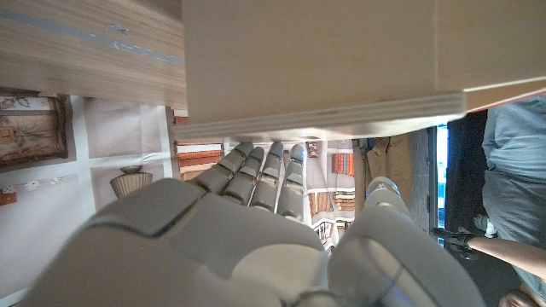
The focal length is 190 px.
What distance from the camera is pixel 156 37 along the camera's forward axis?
8.43 inches

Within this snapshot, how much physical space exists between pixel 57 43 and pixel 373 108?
1.097 ft

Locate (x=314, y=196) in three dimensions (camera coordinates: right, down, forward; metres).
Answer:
(0.201, 0.179, 1.005)

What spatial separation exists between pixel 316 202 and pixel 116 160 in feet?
2.828

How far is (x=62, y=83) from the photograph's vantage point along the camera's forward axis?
31.6cm

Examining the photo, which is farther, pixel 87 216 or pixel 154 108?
pixel 154 108

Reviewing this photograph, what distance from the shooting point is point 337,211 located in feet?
3.842

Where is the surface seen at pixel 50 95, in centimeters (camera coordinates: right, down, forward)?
(-42.7, -11.4, 35.9)

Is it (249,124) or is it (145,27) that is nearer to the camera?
(249,124)

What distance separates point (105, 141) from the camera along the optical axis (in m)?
0.411

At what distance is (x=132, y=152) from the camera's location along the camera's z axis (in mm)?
446

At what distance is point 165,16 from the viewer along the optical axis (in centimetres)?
18.1

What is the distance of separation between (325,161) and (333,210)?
283 mm

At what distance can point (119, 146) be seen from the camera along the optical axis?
16.84 inches

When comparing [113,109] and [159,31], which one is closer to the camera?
[159,31]

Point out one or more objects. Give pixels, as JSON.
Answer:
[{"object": "box", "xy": [324, 59]}, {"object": "person", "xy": [512, 170]}]

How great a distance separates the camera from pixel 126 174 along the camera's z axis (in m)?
0.440
